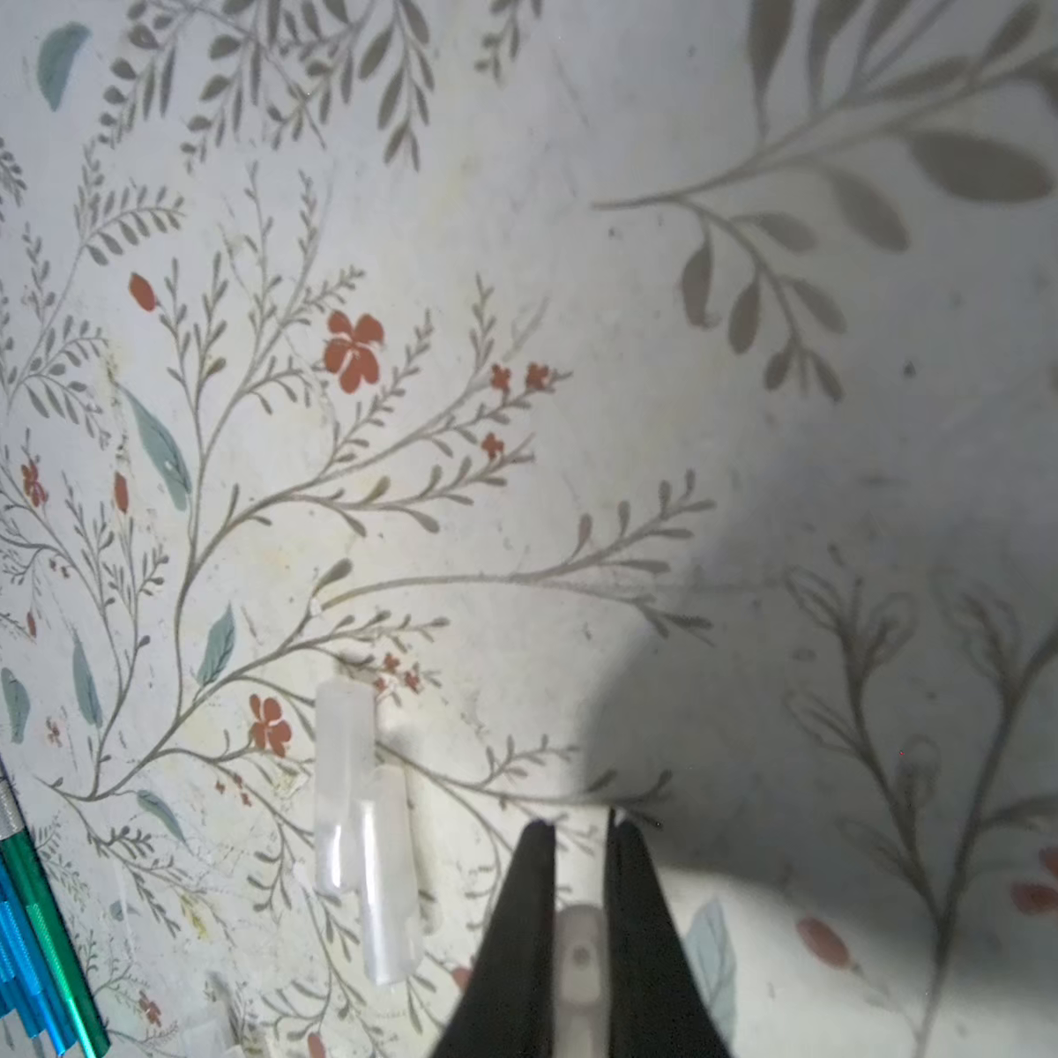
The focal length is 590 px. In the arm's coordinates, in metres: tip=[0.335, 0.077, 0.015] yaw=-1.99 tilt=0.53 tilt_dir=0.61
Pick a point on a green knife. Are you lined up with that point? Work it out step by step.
Green knife: pixel (1, 806)
Spot straight below the gripper: (610, 828)
Error right in the picture ~ -0.273 m
Error up in the picture ~ -0.088 m, after correcting for the viewing angle (in raw pixels, the point is above the landing spot)
Picture right, in the arm's axes = (cos(yaw), sin(yaw)) = (cos(-1.99), sin(-1.99)) = (-0.407, -0.913)
Picture up, in the arm's axes = (-sin(yaw), cos(yaw)) = (0.913, -0.407)
Move = error right * picture right + error up * picture up = -0.273 * (-0.407, -0.913) + (-0.088) * (0.913, -0.407) = (0.031, 0.285) m
New position = tip + move = (0.335, 0.077) + (0.031, 0.285) = (0.366, 0.362) m
Distance to move = sqrt(0.031**2 + 0.285**2) = 0.287 m
Lined up (within 0.02 m)? 0.287 >= 0.02, so no
